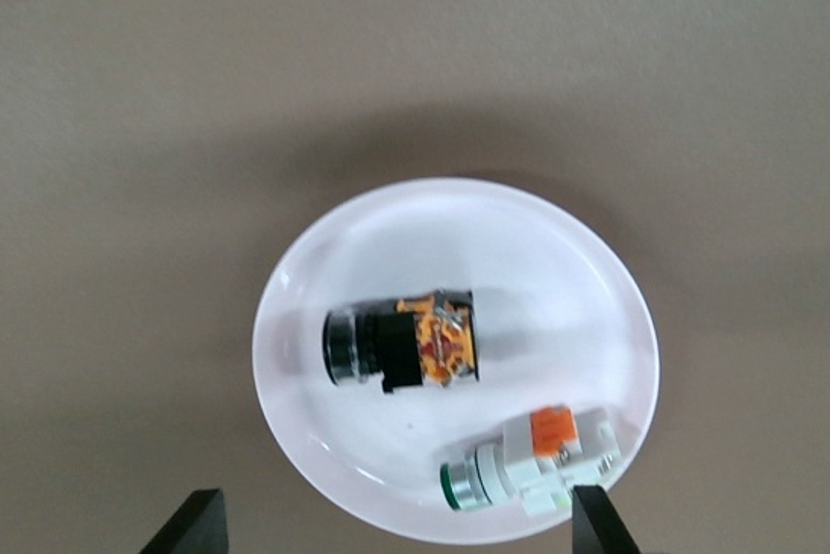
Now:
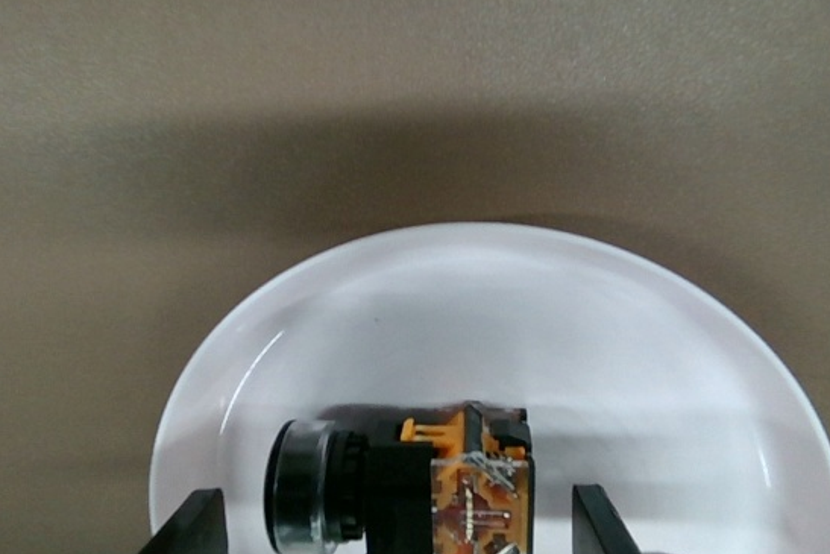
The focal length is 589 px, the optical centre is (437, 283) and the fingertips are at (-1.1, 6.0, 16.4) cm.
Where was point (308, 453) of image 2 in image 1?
[345, 325]
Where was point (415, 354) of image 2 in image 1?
[402, 263]
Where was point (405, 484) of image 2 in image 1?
[400, 331]
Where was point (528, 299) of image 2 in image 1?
[466, 224]
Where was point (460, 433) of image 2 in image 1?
[432, 304]
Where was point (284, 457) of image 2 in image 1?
[331, 329]
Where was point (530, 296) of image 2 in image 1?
[467, 222]
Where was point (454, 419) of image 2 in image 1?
[428, 298]
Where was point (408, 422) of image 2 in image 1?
[401, 301]
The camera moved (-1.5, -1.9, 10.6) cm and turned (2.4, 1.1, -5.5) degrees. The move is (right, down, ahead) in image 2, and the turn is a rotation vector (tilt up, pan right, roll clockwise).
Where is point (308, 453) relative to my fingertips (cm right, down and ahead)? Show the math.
Match in image 1: (345, 325)
Lens distortion: small
With the camera's turn undone = (345, 325) rotated by (-2.4, -1.1, 5.5) degrees = (328, 340)
Parallax in y = 340 − 453 = -113 px
Pixels from centre = 340 − 283 = 57 px
Depth = (focal length × move down − pixels from centre × move ahead) ÷ parallax = (589 × (-1.9) − 57 × 10.6) ÷ (-113) = (-1119.1 − 604.2) ÷ (-113) = -1723.3 ÷ (-113) = 15.3 cm
Right of the camera = (x − centre x) × depth ÷ focal length = (308 − 437) × 15.3 ÷ 589 = -3.4 cm
Down from the camera = (y − centre y) × depth ÷ focal length = (453 − 283) × 15.3 ÷ 589 = 4.4 cm
Offset = (right, down, depth) − fingertips = (-3.4, 4.4, 15.3) − (-1.1, 6.0, 16.4) = (-2.3, -1.6, -1.1) cm
Would the fingertips close on that exact spot? maybe
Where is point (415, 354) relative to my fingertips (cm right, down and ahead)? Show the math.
Match in image 1: (402, 263)
Lens distortion: small
With the camera's turn undone = (402, 263) rotated by (-2.4, -1.1, 5.5) degrees = (392, 284)
Parallax in y = 284 − 354 = -70 px
Pixels from centre = 284 − 283 = 1 px
Depth = (focal length × move down − pixels from centre × move ahead) ÷ parallax = (589 × (-1.9) − 1 × 10.6) ÷ (-70) = (-1119.1 − 10.6) ÷ (-70) = -1129.7 ÷ (-70) = 16.1 cm
Right of the camera = (x − centre x) × depth ÷ focal length = (415 − 437) × 16.1 ÷ 589 = -0.6 cm
Down from the camera = (y − centre y) × depth ÷ focal length = (354 − 283) × 16.1 ÷ 589 = 1.9 cm
Offset = (right, down, depth) − fingertips = (-0.6, 1.9, 16.1) − (-1.1, 6.0, 16.4) = (0.5, -4.1, -0.3) cm
Would the fingertips close on that exact spot? no
